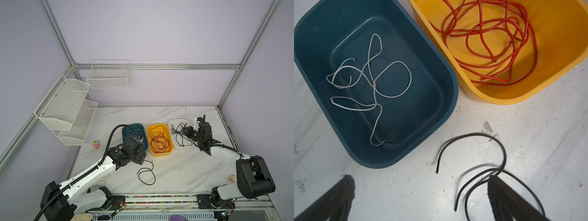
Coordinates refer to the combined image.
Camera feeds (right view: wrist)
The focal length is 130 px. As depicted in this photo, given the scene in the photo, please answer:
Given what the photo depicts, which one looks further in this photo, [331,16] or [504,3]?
[504,3]

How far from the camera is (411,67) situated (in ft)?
0.749

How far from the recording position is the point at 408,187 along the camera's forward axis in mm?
214

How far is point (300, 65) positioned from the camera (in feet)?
0.528

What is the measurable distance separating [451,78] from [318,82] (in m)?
0.193

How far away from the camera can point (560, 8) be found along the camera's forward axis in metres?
0.194

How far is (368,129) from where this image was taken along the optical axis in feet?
0.689

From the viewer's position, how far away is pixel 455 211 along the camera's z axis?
21.2 centimetres

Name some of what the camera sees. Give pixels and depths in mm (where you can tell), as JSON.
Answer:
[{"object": "teal plastic tub", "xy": [322, 27], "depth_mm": 190}, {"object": "loose black cable", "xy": [476, 133]}]

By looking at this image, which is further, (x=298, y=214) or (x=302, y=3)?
(x=302, y=3)

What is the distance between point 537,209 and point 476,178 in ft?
0.297

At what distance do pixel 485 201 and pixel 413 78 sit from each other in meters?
0.213

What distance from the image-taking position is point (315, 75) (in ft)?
0.576

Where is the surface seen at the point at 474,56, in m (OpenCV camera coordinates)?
(0.055, -0.086, 0.235)

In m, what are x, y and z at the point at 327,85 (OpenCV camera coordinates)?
(-0.180, -0.038, 0.187)

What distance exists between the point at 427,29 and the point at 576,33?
0.184m

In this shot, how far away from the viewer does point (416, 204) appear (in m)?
0.212
